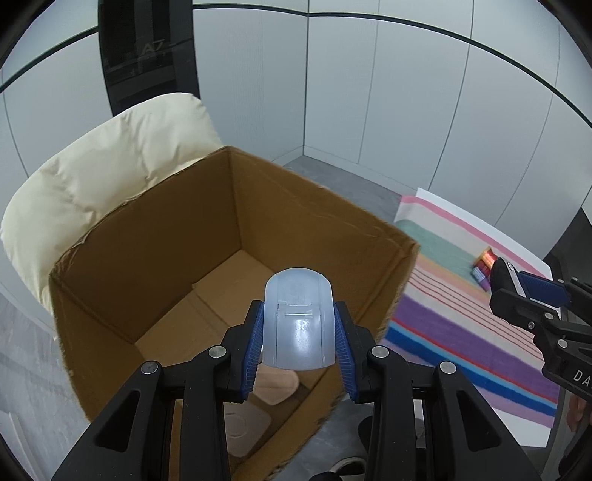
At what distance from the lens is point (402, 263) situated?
212 mm

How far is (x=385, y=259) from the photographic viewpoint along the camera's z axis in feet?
0.776

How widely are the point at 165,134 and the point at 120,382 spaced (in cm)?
42.8

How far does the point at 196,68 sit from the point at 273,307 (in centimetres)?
100.1

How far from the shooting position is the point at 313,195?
25.5 cm

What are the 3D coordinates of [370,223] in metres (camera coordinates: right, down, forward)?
(0.075, -0.017, 0.224)

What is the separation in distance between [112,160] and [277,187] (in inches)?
13.12

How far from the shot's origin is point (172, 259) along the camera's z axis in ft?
1.013

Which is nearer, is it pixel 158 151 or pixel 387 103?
pixel 158 151

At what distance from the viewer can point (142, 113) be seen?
13.35 inches

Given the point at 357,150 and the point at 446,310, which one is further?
the point at 357,150

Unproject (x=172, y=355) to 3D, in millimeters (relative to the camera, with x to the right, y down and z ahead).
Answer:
(-196, 180, 297)

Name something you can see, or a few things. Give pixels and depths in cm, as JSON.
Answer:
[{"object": "cloth", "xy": [449, 296], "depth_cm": 34.1}, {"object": "pale blue translucent plastic case", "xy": [298, 319], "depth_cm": 10.8}, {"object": "open cardboard box", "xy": [230, 206], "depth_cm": 36.2}, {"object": "cream padded armchair", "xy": [109, 164], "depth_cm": 31.1}]

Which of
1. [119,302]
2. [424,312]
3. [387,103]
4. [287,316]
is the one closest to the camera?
[287,316]

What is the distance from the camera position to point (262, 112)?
1.109 meters

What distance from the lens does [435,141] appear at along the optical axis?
3.206ft

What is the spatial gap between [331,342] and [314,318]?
0.58 inches

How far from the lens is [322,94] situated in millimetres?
1218
